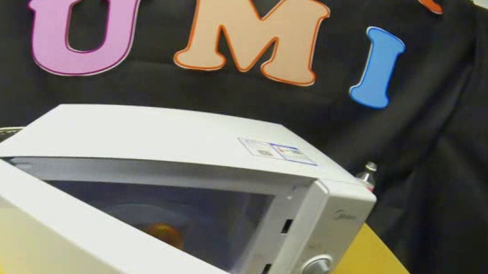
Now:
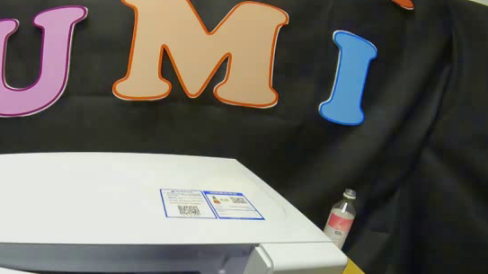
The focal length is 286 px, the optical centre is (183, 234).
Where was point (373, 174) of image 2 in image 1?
[393, 154]
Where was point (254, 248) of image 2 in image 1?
[314, 181]
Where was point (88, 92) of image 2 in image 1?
[149, 59]
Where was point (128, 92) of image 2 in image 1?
[188, 61]
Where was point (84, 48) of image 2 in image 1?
[147, 21]
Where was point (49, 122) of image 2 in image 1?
[109, 83]
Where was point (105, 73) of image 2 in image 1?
[165, 44]
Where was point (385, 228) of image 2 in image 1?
[399, 204]
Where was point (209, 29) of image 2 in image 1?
[261, 15]
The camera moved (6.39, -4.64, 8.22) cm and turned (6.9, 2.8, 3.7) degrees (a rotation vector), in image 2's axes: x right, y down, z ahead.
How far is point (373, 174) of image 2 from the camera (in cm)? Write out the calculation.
Same point in image 1: (393, 154)
Lens distortion: too large to triangulate
Depth ≈ 60.8 cm
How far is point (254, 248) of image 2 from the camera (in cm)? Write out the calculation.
Same point in image 1: (314, 181)
Lens distortion: too large to triangulate
Depth ≈ 18.8 cm
